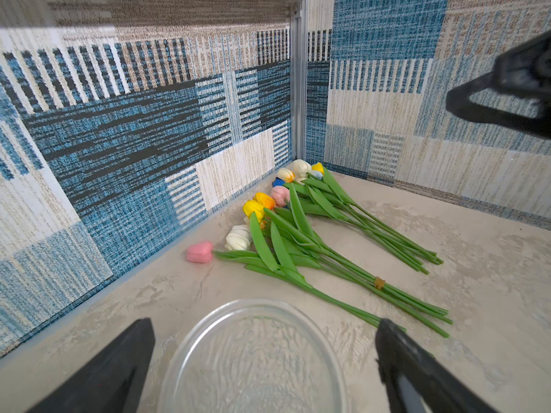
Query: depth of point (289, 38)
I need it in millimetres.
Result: roughly 575 millimetres
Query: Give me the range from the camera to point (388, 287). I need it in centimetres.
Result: roughly 33.2 centimetres
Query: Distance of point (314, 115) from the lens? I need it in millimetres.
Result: roughly 667 millimetres
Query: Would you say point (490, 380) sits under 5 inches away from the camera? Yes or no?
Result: no
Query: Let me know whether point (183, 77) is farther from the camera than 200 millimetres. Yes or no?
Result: yes
